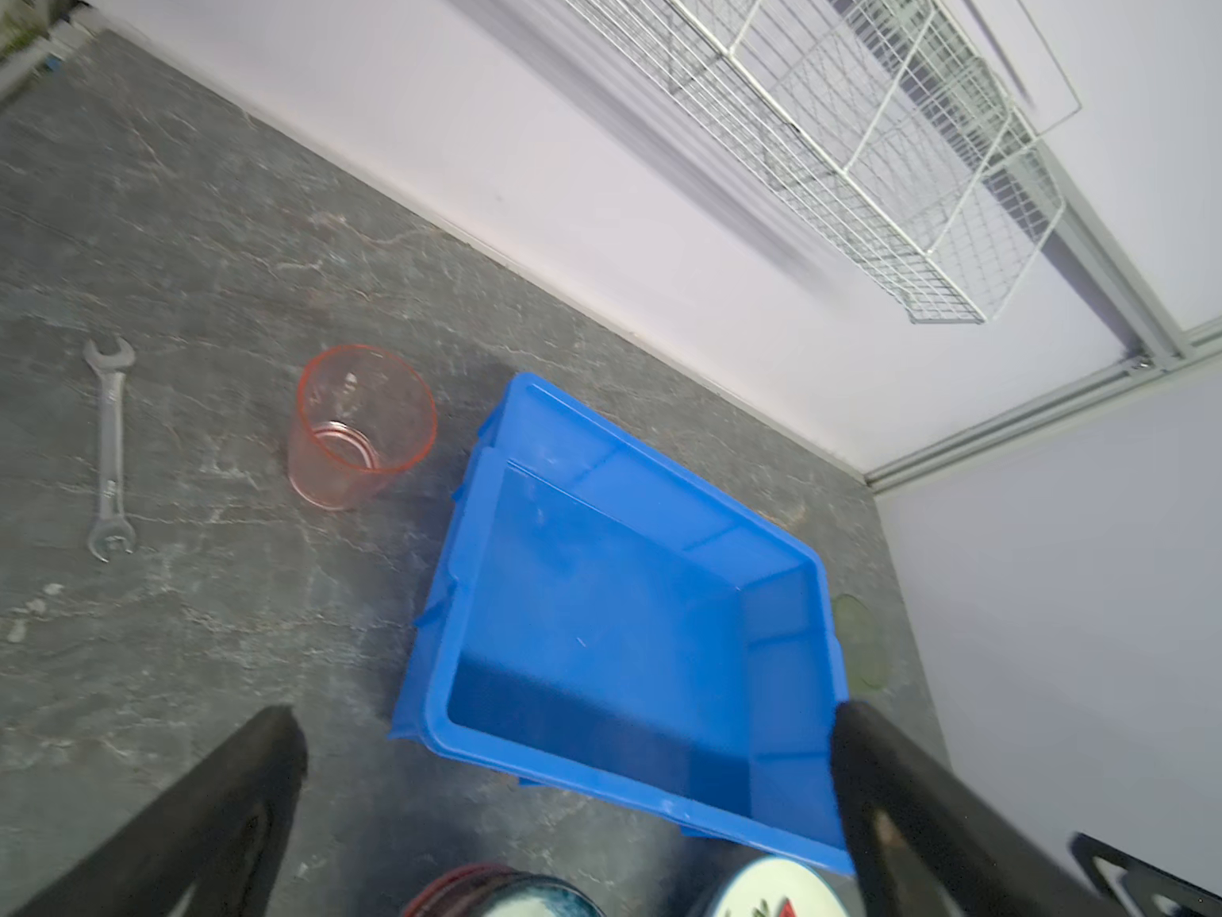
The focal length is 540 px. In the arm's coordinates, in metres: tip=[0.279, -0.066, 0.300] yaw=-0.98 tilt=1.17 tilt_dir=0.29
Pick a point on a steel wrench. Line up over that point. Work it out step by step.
Steel wrench: pixel (113, 534)
Spot straight below the gripper: (242, 808)
Offset right in the image: about -0.102 m
Offset up in the image: about 0.120 m
Image right, in the arm's axes = (cos(yaw), sin(yaw)) = (cos(-0.98), sin(-0.98)) = (0.557, -0.830)
Image up, in the arm's axes = (-sin(yaw), cos(yaw)) = (0.830, 0.557)
Move = offset right * image right + offset up * image up = -0.102 * (0.557, -0.830) + 0.120 * (0.830, 0.557) = (0.043, 0.151) m
New position = tip + move = (0.279, -0.066) + (0.043, 0.151) = (0.322, 0.085) m
Distance to move = sqrt(0.043^2 + 0.151^2) = 0.157 m
Lined up before the move (within 0.02 m)? 0.157 >= 0.02, so no
